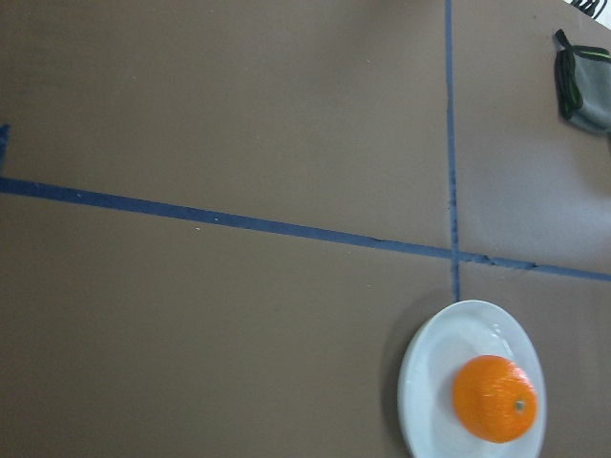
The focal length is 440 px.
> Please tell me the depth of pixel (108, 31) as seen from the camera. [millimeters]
Somewhere near 331 millimeters.
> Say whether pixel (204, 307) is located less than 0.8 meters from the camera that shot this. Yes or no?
Yes
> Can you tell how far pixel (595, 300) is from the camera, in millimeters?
Estimated at 569 millimeters.
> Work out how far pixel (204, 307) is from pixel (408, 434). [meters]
Roughly 0.21 meters in a straight line.
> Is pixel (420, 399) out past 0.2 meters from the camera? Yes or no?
Yes
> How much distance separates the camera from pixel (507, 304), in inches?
I'd say 19 inches.
